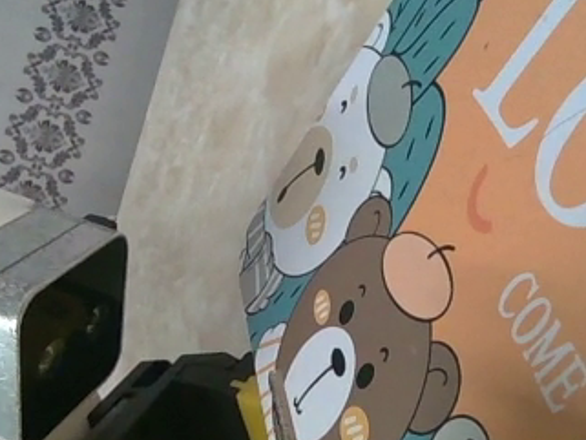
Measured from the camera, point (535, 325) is 9 centimeters away.
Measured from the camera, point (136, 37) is 73 centimeters away.
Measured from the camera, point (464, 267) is 11 centimeters away.
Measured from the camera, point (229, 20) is 52 centimeters away.
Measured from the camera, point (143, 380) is 22 centimeters away.
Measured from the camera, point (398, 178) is 14 centimeters away.
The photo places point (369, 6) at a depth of 33 centimeters.
